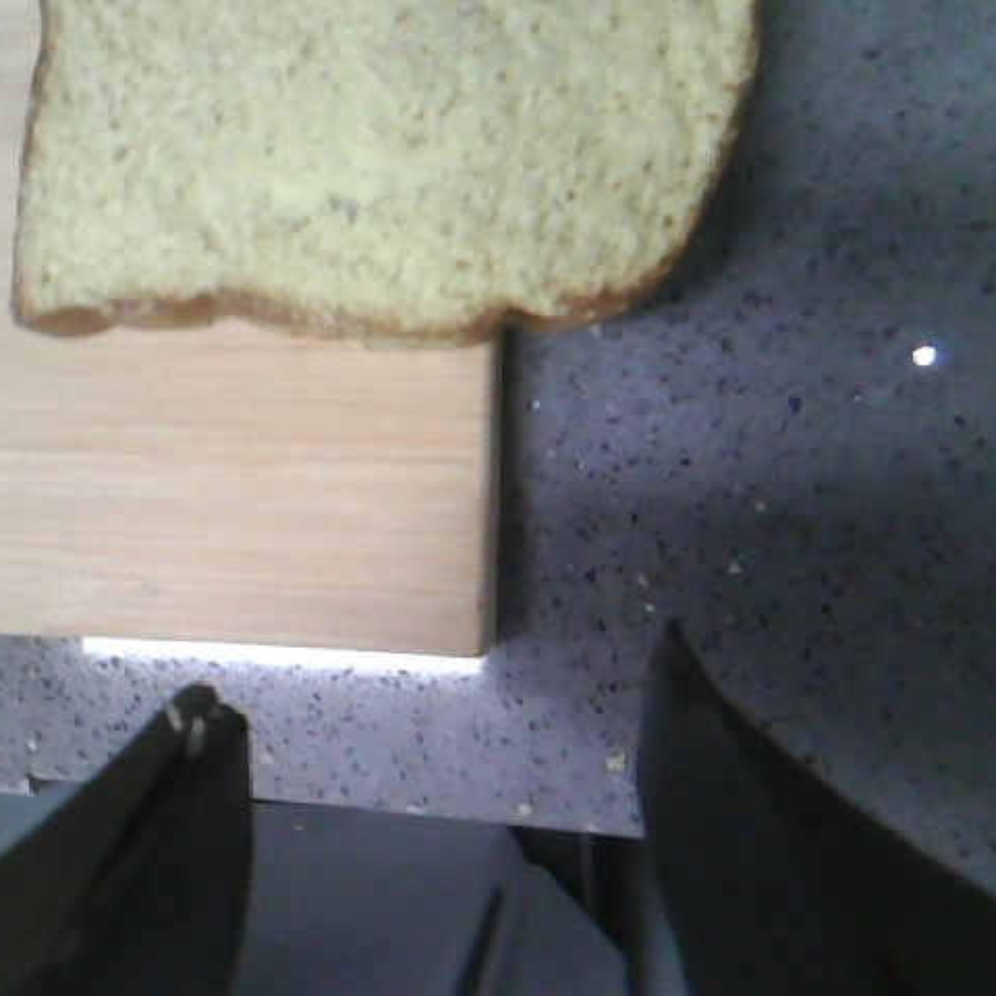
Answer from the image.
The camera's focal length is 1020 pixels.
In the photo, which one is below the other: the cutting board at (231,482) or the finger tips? The finger tips
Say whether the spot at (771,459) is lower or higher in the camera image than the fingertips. Higher
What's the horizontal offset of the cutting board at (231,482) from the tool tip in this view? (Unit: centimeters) 4.4 to the left
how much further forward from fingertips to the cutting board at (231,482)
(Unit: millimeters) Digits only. 110
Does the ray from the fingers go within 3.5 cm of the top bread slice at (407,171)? No
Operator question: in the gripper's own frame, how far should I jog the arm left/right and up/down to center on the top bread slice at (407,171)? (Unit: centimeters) 0.6 to the left, 5.6 up
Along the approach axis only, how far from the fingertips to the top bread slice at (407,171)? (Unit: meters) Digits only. 0.108
